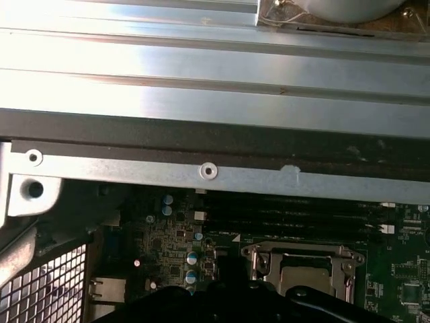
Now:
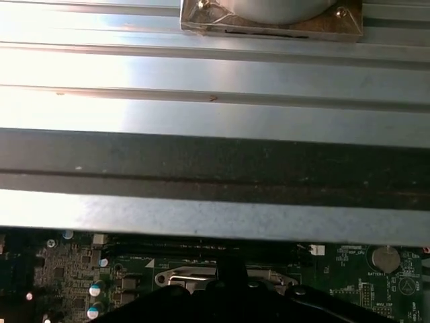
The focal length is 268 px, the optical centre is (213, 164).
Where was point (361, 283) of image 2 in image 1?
[419, 259]
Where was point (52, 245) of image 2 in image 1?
[151, 220]
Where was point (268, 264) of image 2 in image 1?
[339, 241]
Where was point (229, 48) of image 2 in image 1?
[301, 44]
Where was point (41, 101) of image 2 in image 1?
[127, 90]
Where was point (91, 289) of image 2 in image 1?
[189, 258]
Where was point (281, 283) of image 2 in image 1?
[351, 257]
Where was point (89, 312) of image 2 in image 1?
[187, 278]
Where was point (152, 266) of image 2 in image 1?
[238, 240]
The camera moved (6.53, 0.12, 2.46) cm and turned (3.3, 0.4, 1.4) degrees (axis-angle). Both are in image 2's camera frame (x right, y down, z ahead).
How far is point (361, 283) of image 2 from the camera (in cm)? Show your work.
Match in image 1: (419, 259)
Lens distortion: small
Corrected for the turn = (419, 259) rotated by (-3.3, -0.4, -1.4) degrees = (423, 271)
Shift in x = 423 - 361 = 62 px
Pixels from centre = 423 - 213 = 210 px
Depth = (focal length * move right - pixels from centre * move ahead) / shift = (268 * 6.53 - 210 * 2.46) / 62 = (1750.04 - 516.6) / 62 = 1233.44 / 62 = 19.9 cm
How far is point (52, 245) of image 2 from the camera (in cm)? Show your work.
Match in image 1: (151, 220)
Lens distortion: small
Corrected for the turn = (151, 220) rotated by (-3.3, -0.4, -1.4) degrees = (150, 238)
Shift in x = 150 - 52 = 98 px
Pixels from centre = 150 - 213 = -63 px
Depth = (focal length * move right - pixels from centre * move ahead) / shift = (268 * 6.53 - (-63) * 2.46) / 98 = (1750.04 - (-154.98)) / 98 = 1905.02 / 98 = 19.4 cm
